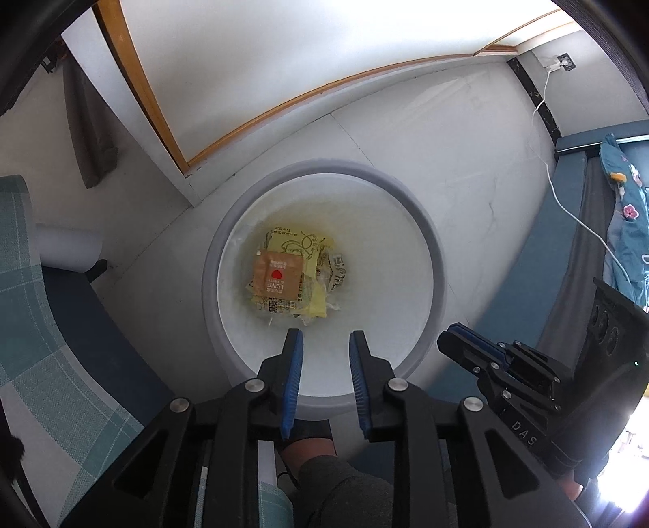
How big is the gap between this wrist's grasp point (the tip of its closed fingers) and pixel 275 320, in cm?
21.7

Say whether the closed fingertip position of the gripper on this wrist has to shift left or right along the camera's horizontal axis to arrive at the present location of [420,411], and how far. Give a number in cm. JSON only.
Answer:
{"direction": "right", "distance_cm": 3.0}

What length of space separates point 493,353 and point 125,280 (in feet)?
1.515

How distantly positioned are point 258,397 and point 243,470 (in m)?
0.029

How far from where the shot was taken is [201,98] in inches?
5.58

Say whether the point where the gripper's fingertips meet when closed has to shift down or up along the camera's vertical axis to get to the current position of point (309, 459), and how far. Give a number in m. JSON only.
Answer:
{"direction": "down", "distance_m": 0.194}

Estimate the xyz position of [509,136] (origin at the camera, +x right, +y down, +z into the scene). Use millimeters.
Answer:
(619, -467, 559)

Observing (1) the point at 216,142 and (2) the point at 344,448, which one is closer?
(1) the point at 216,142

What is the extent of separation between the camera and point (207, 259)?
15.0 centimetres

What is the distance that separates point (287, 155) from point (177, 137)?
0.224 meters

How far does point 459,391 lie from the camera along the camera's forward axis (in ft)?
1.270

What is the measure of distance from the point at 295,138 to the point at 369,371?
38.7 centimetres

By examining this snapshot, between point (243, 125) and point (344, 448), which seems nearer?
point (243, 125)

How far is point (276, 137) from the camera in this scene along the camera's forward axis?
1.063 feet

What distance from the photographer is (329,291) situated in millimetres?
340

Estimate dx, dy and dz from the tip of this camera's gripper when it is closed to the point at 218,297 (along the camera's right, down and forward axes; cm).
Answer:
(-7.3, -2.1, 3.2)

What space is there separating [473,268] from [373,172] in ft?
1.441

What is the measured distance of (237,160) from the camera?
30.3 centimetres

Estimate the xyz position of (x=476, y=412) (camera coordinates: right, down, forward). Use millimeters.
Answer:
(50, 44, 62)

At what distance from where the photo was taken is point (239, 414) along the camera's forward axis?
0.065m

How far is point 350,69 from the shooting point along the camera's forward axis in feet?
0.795

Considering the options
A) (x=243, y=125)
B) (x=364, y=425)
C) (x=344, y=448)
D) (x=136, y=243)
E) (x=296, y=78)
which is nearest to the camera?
(x=364, y=425)

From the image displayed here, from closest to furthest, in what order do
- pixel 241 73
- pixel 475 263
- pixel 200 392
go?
pixel 241 73 < pixel 200 392 < pixel 475 263

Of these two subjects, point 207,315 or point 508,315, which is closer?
point 207,315

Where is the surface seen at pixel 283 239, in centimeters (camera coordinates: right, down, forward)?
(-5.2, -4.9, 32.2)

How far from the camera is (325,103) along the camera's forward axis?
0.310 m
